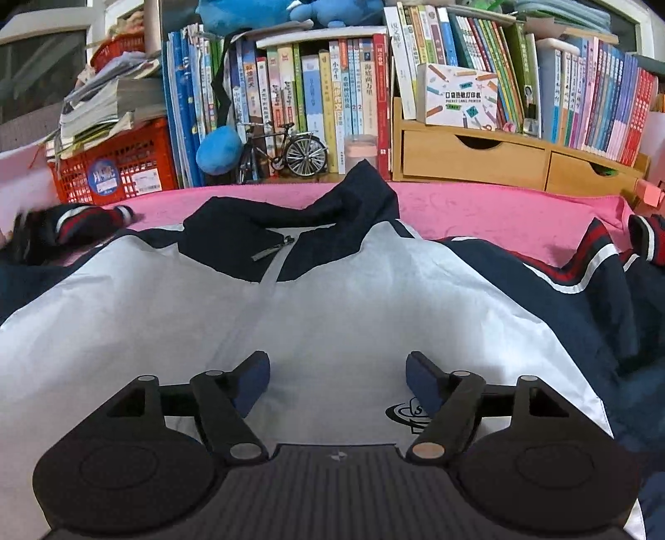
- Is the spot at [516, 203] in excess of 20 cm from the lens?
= Yes.
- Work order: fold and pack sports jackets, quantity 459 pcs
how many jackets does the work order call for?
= The work order calls for 459 pcs.
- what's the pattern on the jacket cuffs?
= red, white and navy stripes
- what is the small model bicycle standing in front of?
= The model bicycle is in front of a row of books.
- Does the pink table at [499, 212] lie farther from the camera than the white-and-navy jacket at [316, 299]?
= Yes.
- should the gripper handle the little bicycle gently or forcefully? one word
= Gently
